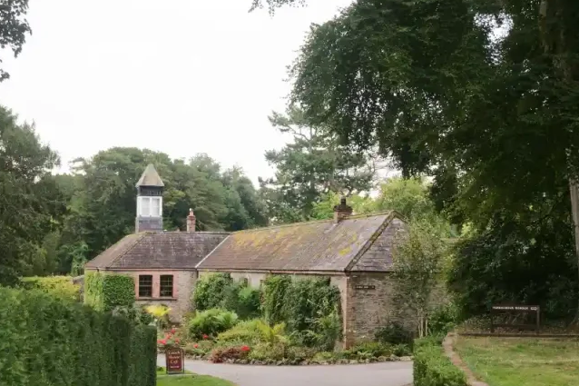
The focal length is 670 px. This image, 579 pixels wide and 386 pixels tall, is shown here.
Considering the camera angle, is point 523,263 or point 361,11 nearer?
point 361,11

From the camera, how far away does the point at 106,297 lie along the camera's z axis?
1567 inches

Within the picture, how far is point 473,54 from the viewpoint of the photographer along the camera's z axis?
14.9 meters

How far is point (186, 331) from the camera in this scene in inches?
1321

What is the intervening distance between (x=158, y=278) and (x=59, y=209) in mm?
17963

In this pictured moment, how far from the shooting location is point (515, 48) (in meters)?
17.8

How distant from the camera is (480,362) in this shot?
12.2m

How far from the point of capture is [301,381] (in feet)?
64.4

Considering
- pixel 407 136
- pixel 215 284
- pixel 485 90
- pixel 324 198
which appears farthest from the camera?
pixel 324 198

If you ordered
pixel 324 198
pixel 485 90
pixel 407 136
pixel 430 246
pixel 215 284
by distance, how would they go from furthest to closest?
1. pixel 324 198
2. pixel 215 284
3. pixel 430 246
4. pixel 407 136
5. pixel 485 90

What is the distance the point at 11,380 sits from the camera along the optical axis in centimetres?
523

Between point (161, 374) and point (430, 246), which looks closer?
point (161, 374)

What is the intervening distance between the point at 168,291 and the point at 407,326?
717 inches

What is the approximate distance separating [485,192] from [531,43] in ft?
12.9

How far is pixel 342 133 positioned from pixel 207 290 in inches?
846

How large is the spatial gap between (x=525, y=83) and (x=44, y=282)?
3759 centimetres

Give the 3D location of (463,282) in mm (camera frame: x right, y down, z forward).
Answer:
(5609, 2882, 21705)

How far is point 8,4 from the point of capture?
15715 mm

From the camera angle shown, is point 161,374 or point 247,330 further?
point 247,330

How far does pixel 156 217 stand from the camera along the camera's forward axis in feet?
174

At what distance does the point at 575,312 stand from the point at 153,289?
27.8 meters

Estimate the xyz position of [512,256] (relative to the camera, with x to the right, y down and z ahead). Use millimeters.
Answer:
(6829, 1958, 20683)

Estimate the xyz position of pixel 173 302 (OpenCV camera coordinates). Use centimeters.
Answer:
(-712, 676, 4085)
